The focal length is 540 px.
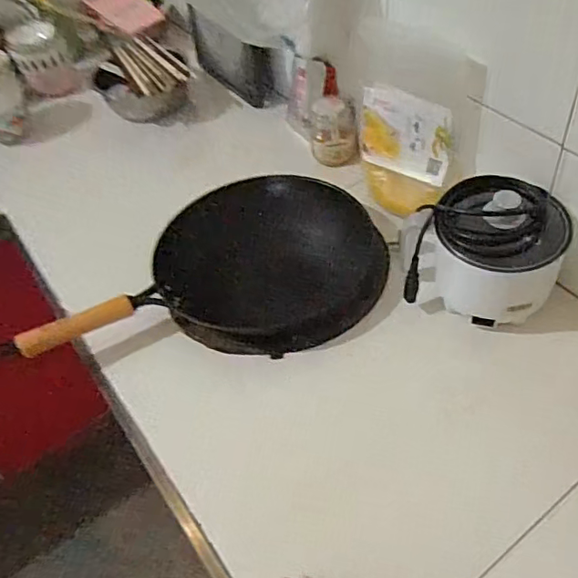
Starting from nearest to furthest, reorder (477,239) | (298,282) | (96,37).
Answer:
(477,239), (298,282), (96,37)

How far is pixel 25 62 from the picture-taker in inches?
51.50

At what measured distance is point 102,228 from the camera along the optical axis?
132.9 cm

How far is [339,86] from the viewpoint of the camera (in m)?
0.99

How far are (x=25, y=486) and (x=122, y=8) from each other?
121.5 cm

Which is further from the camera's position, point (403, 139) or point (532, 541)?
point (403, 139)

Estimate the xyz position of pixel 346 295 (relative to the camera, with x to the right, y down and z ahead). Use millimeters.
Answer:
(91, 13, 792)

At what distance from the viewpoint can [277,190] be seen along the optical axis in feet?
2.90

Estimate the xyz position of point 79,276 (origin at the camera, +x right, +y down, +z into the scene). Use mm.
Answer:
(-455, -21, 1299)

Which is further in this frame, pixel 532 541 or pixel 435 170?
pixel 435 170

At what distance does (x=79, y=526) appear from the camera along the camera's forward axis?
132.3 cm

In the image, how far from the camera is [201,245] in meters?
0.86

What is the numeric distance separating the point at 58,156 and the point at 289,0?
668 mm

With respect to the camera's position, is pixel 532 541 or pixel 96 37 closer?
pixel 532 541

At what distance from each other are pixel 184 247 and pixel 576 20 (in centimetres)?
59.2

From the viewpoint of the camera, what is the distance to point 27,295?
4.031 ft

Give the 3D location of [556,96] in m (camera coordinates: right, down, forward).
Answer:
(0.321, -0.227, 0.622)

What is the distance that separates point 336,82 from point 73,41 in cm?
81.7

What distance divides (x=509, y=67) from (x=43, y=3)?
3.850 feet

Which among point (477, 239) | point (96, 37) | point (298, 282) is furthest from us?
point (96, 37)

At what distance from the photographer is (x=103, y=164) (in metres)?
1.31

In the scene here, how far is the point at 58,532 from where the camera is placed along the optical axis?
132.0 centimetres

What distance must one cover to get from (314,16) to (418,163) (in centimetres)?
27.6
